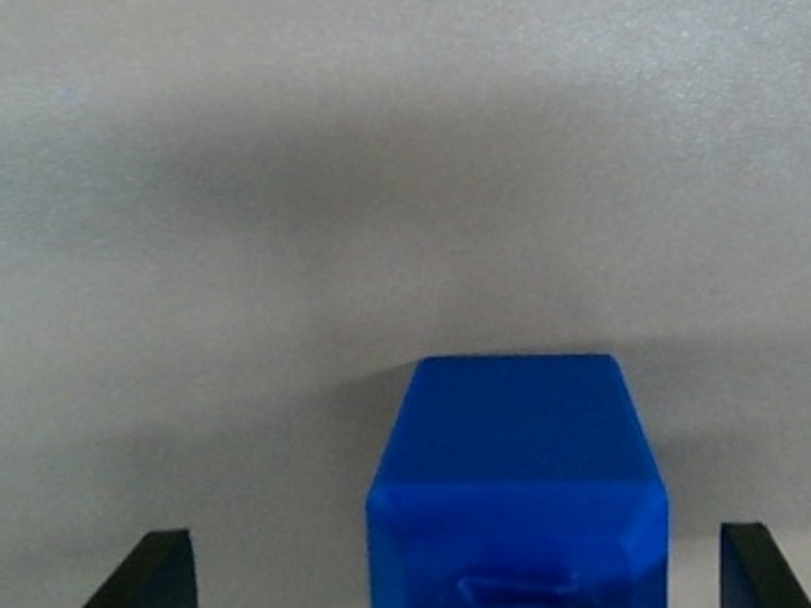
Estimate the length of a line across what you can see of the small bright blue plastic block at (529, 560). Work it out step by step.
True size ≈ 4.6 cm
Edge pixels: (370, 564), (667, 558)
Size in pixels = √((667 - 370)² + (564 - 558)²) = 297 px
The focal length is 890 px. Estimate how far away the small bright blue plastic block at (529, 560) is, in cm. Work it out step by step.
Distance from the camera = focal length · true size / size in pixels = 890 · 4.6 / 297 = 13.8 cm
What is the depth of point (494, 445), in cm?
15.3
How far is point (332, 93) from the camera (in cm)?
19.6
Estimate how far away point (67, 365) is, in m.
0.203
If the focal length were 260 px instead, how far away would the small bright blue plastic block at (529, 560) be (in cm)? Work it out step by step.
Distance from the camera = focal length · true size / size in pixels = 260 · 4.6 / 297 = 4.0 cm
